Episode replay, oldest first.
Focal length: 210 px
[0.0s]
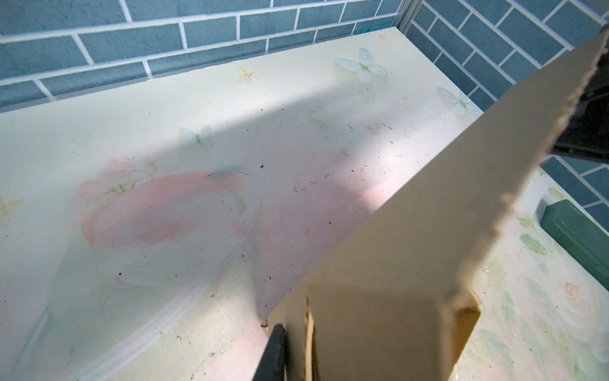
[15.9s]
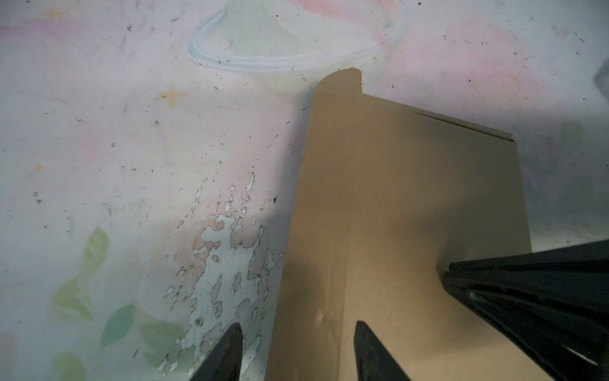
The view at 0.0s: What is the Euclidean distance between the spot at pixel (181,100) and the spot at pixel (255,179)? My estimate is 0.161 m.
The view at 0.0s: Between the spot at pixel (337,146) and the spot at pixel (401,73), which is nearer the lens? The spot at pixel (337,146) is nearer.
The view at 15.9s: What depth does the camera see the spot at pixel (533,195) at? It's roughly 0.224 m from the lens.
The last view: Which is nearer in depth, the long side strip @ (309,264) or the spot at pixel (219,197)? Looks like the long side strip @ (309,264).
